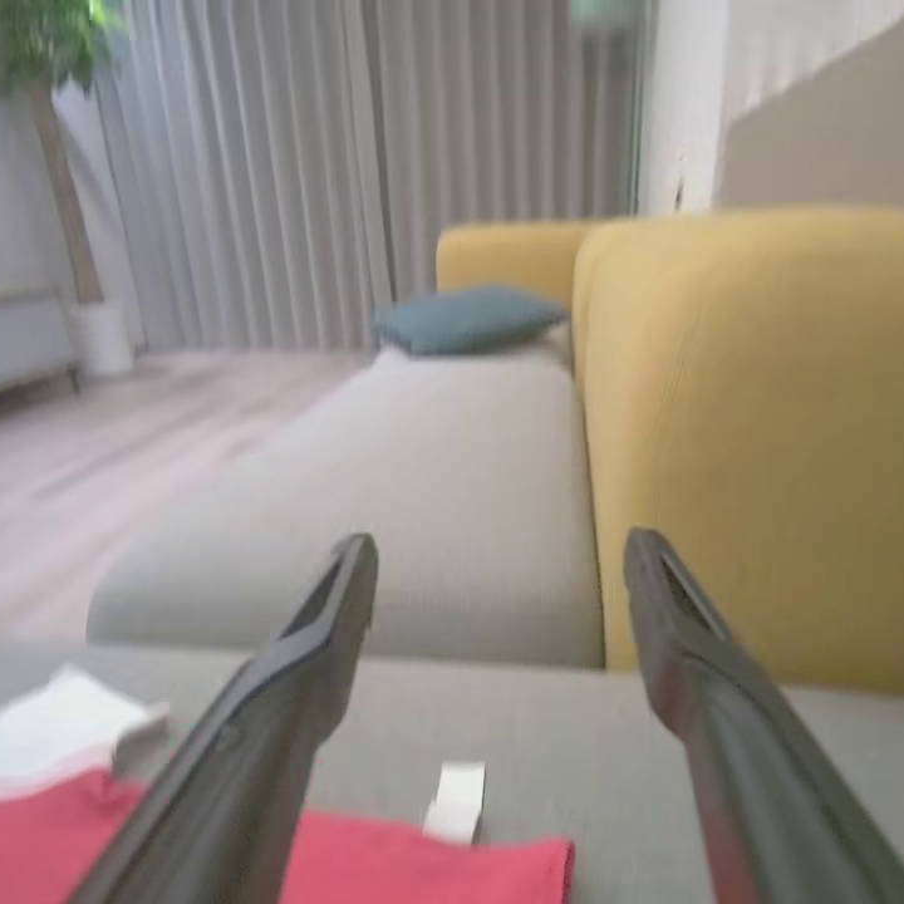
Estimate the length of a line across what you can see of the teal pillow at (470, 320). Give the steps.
True size ≈ 50.2 cm
Opposite edges: (381, 337), (555, 305)
Apparent size = √((555 − 381)² + (337 − 305)²) = 177 px
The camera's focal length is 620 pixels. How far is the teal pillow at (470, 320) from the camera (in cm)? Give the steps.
Depth = focal length × true size ÷ apparent size = 620 × 50.2 ÷ 177 = 175.8 cm
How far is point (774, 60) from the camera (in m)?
1.398
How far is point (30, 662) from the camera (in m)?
0.475
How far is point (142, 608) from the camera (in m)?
0.641
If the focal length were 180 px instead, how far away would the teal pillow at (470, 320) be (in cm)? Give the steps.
Depth = focal length × true size ÷ apparent size = 180 × 50.2 ÷ 177 = 51.1 cm
